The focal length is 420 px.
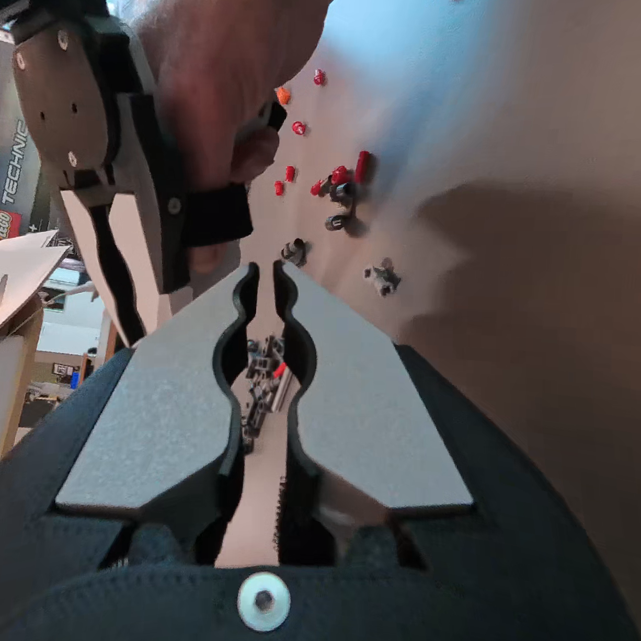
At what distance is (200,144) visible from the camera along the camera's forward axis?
0.498 feet

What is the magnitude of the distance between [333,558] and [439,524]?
143mm

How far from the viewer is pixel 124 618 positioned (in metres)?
0.046

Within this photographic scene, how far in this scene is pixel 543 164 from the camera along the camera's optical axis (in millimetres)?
135

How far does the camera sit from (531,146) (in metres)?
0.139

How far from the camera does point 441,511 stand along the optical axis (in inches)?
2.62

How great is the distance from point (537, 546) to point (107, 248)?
0.187 metres

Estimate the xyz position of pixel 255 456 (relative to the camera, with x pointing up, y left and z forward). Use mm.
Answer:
(-86, 45, 268)

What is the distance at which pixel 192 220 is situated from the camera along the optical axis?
15.9cm

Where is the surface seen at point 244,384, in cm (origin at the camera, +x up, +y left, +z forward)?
(-4.5, 5.9, 30.2)

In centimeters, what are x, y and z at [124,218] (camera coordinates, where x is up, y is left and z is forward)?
(4.1, 7.8, 15.5)

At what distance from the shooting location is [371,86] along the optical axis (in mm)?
221

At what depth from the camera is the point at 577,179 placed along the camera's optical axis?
12.6cm

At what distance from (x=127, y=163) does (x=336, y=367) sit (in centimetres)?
11.0

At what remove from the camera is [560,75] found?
0.135m
